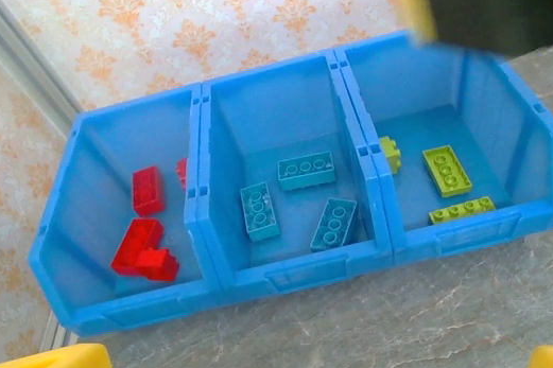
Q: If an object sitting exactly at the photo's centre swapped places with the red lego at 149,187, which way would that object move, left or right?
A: left
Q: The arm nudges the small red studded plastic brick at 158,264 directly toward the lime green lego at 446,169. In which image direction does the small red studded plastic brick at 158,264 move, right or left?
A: right
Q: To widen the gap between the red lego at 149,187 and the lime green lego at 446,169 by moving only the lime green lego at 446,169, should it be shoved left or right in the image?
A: right
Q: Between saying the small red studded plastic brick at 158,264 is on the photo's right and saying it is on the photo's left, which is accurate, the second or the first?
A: the second
